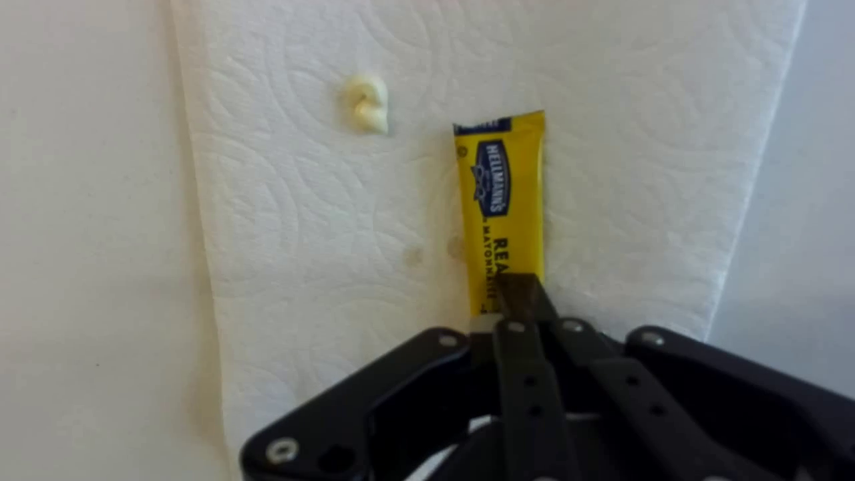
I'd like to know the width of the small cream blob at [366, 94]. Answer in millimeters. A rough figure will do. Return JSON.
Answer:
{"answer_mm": 13}
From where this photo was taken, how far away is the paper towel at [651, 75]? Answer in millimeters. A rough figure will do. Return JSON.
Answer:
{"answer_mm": 142}
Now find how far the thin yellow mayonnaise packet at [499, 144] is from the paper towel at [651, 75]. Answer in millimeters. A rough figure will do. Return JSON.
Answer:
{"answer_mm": 47}
